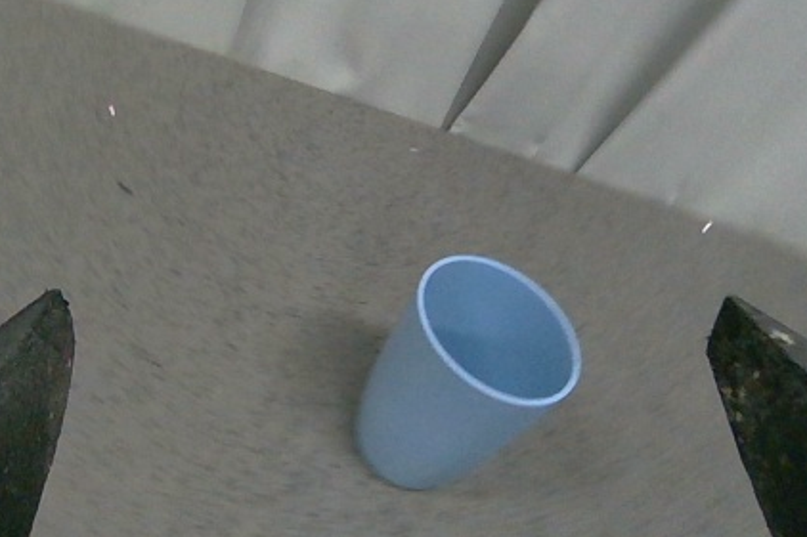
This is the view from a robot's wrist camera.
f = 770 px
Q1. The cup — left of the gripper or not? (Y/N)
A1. N

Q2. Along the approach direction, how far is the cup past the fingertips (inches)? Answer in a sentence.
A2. In the gripper's forward direction, the gap from the tips to the cup measures 8.2 inches.

